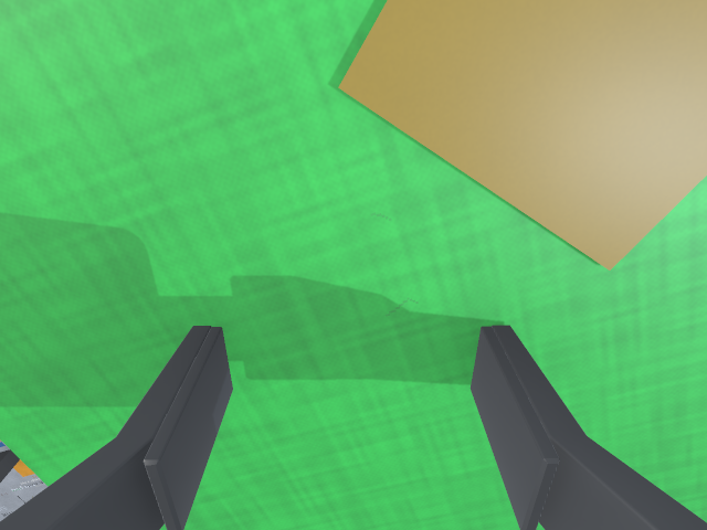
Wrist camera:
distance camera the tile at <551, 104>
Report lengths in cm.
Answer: 6.7 cm.
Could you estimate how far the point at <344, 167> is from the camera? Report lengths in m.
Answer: 0.074 m.
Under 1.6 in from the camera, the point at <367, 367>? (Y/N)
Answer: N.
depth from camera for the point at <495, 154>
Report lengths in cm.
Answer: 7.1 cm.
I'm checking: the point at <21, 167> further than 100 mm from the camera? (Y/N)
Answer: N.
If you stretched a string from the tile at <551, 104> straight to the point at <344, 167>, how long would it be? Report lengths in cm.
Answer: 3.6 cm.
